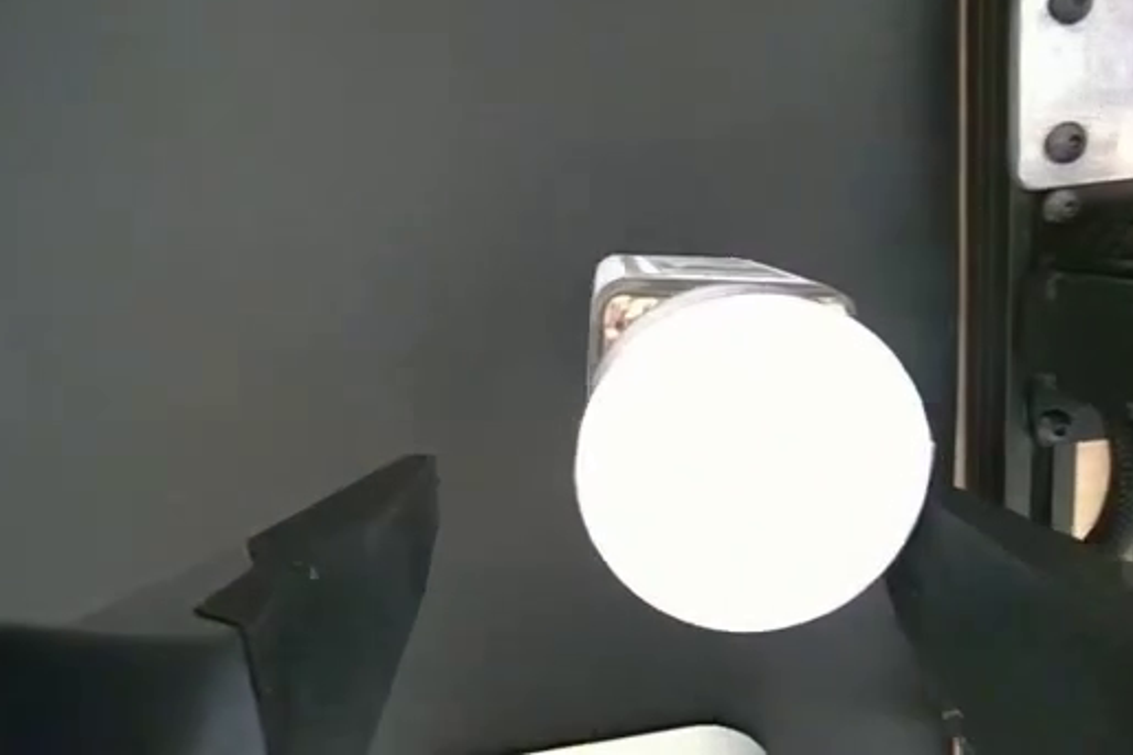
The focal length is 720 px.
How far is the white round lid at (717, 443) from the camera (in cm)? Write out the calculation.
Real size: about 4.1 cm
Endpoints: (580, 430), (932, 464)
Size in pixels = sqrt((932 - 580)^2 + (464 - 430)^2) = 354 px
Depth = focal length * real size / size in pixels = 720 * 4.1 / 354 = 8.3 cm
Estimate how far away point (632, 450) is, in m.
0.082
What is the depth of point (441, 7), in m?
0.179
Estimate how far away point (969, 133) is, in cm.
18.8
